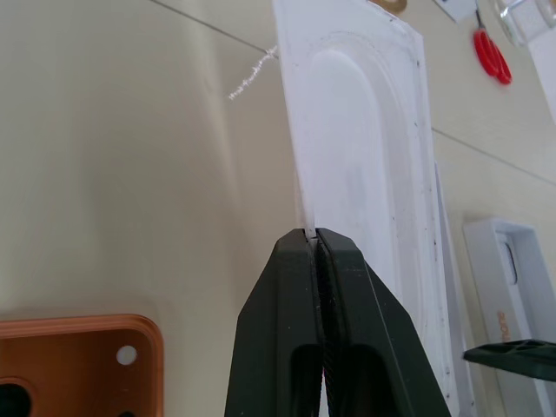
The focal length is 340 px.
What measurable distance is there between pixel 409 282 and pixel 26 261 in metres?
0.156

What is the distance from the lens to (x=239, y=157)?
0.190 m

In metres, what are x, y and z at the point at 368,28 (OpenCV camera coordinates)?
(0.042, -0.084, 0.156)

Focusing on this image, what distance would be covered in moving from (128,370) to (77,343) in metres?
0.020

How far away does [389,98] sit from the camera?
0.526ft

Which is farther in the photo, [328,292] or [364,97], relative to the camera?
[364,97]

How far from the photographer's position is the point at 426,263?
0.539ft

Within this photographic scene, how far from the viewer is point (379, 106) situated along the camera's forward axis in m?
0.158

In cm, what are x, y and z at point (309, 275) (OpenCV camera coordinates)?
(0.7, 1.4, 7.1)

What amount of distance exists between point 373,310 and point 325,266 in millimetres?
16

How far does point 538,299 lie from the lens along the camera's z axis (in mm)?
350

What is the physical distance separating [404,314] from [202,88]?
0.166 meters

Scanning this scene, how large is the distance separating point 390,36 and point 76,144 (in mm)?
152

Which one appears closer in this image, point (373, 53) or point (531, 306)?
point (373, 53)

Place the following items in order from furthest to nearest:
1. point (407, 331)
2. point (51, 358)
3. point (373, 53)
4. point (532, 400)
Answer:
point (532, 400) → point (373, 53) → point (51, 358) → point (407, 331)

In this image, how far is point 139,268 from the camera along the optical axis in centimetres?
14.3

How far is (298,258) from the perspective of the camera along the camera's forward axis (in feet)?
0.248

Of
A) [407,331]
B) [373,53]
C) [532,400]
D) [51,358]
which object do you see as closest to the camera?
[407,331]

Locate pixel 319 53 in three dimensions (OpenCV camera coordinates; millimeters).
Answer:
(17, -63, 138)

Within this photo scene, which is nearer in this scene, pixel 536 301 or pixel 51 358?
pixel 51 358

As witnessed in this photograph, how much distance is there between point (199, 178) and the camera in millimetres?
172

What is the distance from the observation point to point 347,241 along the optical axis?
8.4 centimetres
